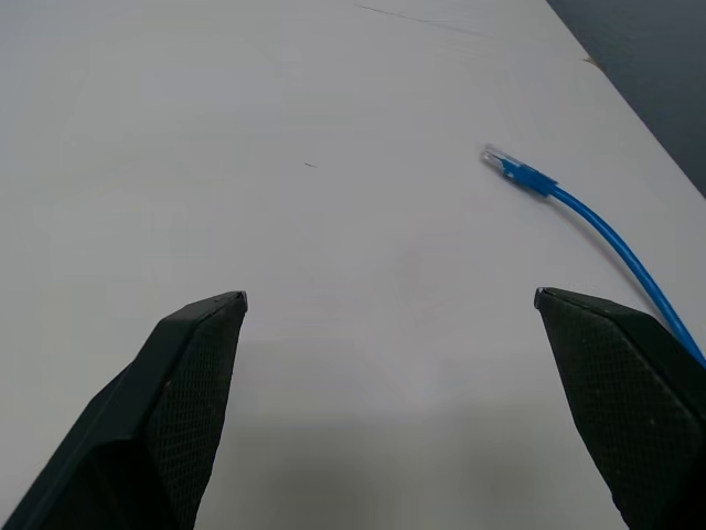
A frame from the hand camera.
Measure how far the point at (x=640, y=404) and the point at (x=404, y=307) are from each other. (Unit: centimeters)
9.6cm
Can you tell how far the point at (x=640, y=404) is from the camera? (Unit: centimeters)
6.6cm
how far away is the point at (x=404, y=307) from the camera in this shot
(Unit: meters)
0.159m
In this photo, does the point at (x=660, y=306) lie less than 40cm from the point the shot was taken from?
Yes
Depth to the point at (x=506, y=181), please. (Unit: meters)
0.229m
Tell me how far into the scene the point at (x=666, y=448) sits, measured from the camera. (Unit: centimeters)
6.1cm
